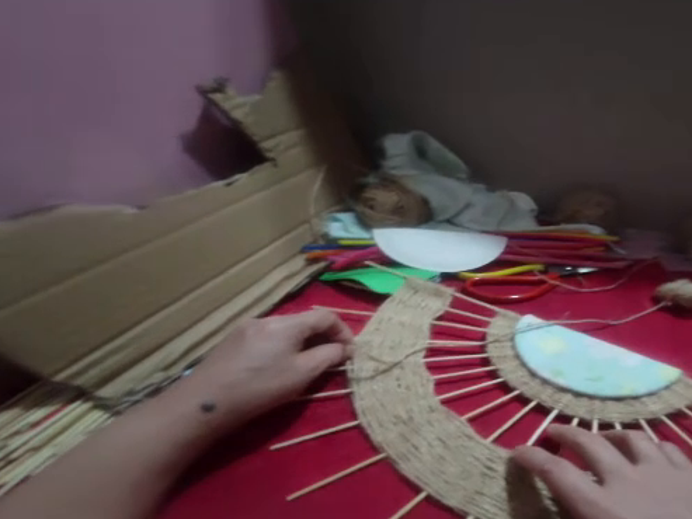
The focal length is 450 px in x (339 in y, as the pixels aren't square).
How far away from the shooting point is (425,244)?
46.7 centimetres

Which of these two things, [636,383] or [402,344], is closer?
[636,383]

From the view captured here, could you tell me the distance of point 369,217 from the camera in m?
0.506

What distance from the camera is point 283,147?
48.8 cm

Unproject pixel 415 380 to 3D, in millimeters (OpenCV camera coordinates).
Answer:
(43, 112, 308)

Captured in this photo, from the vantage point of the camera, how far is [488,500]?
0.692 feet

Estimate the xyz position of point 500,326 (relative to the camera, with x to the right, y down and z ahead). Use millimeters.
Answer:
(119, 68, 344)

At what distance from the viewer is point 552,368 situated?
0.284 meters

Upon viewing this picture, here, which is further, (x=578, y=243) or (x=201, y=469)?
(x=578, y=243)

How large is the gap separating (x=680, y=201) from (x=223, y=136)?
20.88 inches

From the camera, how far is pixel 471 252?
0.453 m

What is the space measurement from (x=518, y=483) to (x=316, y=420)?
140 millimetres

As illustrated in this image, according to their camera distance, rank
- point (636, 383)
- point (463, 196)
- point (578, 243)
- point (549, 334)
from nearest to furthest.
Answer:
point (636, 383), point (549, 334), point (578, 243), point (463, 196)

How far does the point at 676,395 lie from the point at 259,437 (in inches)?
11.05

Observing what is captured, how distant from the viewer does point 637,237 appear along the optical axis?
19.12 inches

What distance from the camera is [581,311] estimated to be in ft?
1.194

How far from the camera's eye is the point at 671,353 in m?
0.298

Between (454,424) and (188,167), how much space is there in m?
0.330

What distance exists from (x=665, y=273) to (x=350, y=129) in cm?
41.3

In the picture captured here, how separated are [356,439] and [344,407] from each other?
3.3 centimetres

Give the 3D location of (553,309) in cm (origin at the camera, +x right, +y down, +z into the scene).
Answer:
(17.9, 5.4, 37.1)

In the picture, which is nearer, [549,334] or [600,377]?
[600,377]

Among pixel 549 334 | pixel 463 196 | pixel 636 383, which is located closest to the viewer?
pixel 636 383
